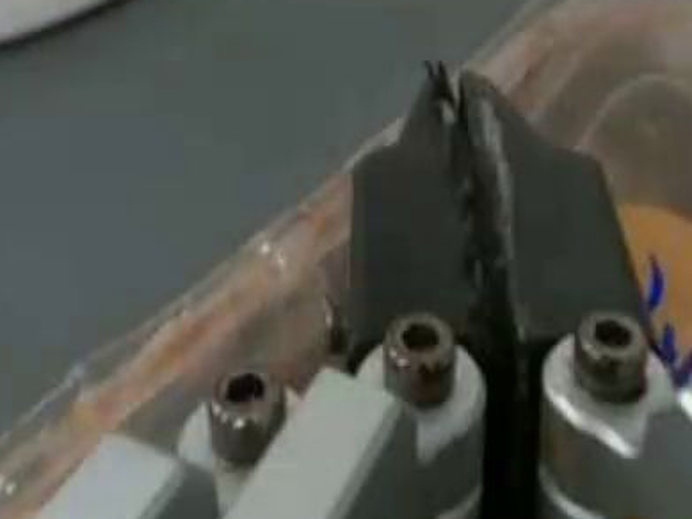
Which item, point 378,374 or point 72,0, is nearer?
point 378,374

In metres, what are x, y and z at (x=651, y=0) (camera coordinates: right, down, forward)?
(0.065, -0.041, 0.177)

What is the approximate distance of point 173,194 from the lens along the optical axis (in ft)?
0.591

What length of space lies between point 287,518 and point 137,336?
93mm

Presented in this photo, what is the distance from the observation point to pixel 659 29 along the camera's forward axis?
17.2 cm

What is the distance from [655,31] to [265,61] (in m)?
0.084

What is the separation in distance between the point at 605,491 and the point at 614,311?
17 mm

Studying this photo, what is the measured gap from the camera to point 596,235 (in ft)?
0.359

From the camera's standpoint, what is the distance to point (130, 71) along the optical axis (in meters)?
0.198

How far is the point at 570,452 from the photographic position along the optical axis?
0.092 meters

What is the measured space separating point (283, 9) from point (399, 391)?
121 millimetres

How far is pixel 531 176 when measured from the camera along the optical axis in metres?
0.117

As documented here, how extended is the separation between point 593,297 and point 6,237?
12.6 cm

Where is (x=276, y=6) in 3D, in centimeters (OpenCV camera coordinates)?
(-1.6, -4.5, 20.2)

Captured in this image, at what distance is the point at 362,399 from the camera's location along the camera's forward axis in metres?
0.085

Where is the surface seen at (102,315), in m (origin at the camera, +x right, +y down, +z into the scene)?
(-0.045, 0.008, 0.167)

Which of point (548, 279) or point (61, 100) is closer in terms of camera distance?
point (548, 279)

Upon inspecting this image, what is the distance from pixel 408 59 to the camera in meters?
0.189

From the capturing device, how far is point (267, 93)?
0.190m
